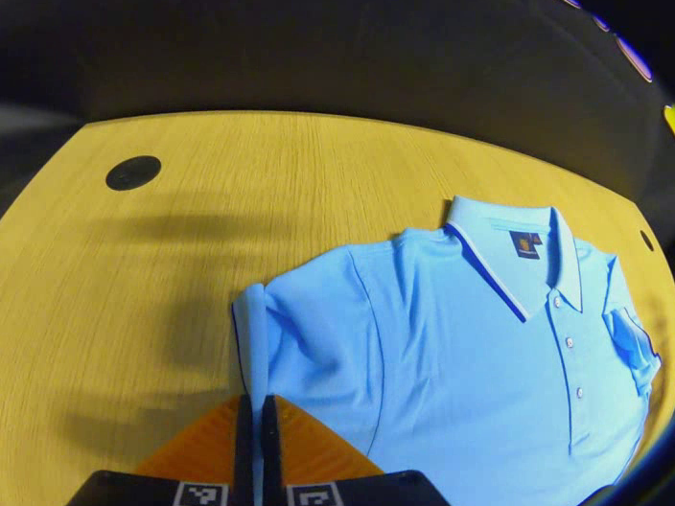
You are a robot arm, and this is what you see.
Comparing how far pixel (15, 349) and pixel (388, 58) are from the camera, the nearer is pixel (15, 349).
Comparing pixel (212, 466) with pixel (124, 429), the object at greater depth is pixel (124, 429).
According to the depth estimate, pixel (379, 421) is 13.6cm from the camera.
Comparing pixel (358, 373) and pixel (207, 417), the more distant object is pixel (358, 373).
